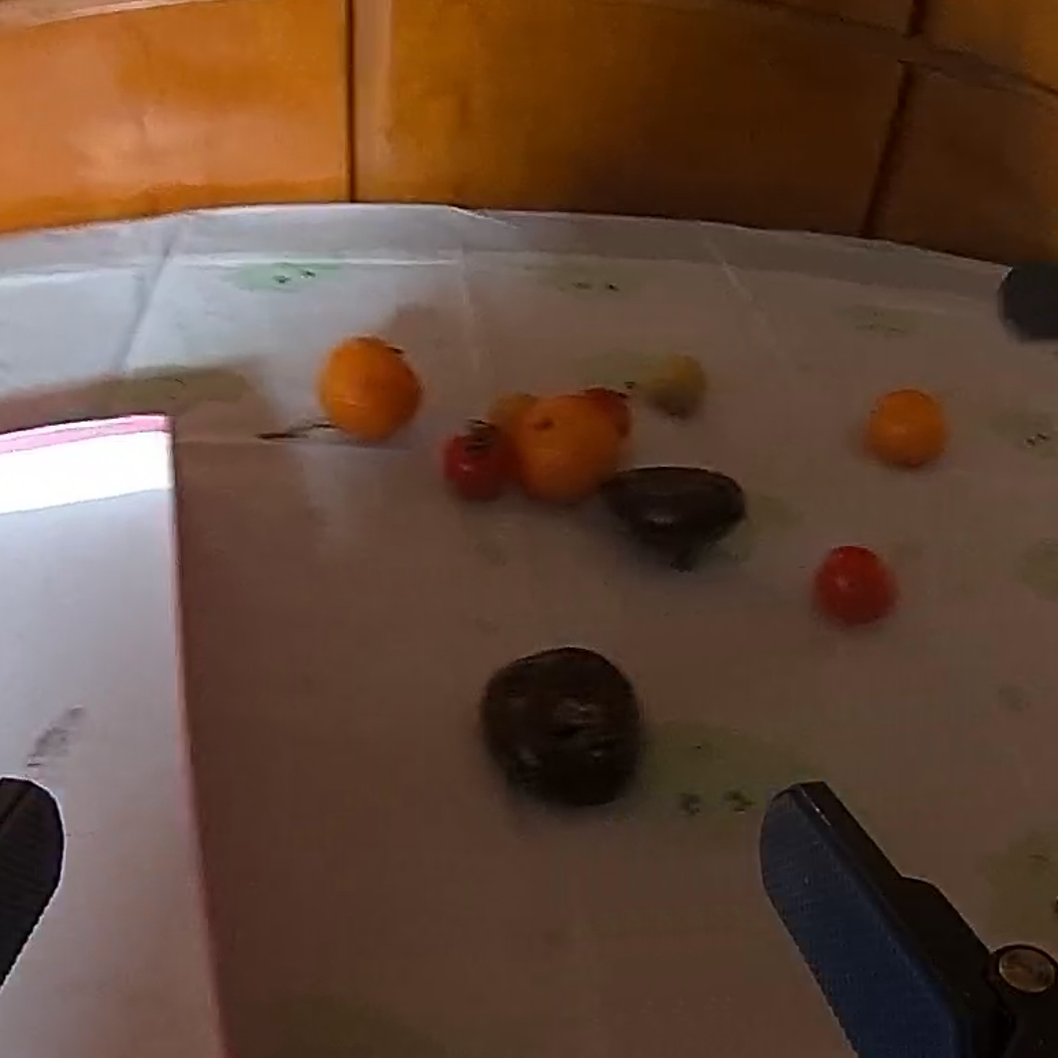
- If a scanner swept across the photo starting from its left edge, which would it reach first, the dark brown wrinkled fruit @ (564, 728) or the round red tomato @ (853, 586)?
- the dark brown wrinkled fruit
- If the photo were rotated 180 degrees, would the dark brown wrinkled fruit @ (564, 728) be to the right or left of the round red tomato @ (853, 586)?
- right
